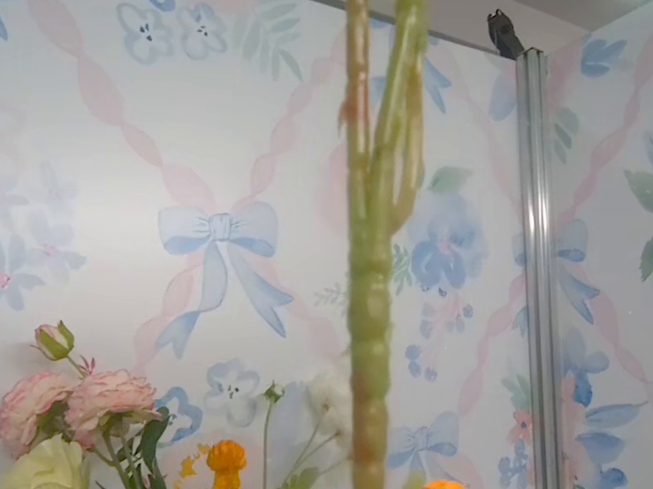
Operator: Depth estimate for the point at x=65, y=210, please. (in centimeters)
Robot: I'd say 61.3 cm.
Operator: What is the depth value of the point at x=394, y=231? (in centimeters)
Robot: Around 9.7 cm.
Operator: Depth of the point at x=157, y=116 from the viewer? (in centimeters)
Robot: 67.8 cm.
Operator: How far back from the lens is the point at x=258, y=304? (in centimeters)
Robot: Roughly 70.3 cm.
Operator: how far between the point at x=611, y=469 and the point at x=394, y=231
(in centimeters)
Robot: Best guess: 89.4 cm.
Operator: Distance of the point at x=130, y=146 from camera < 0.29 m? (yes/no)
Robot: No
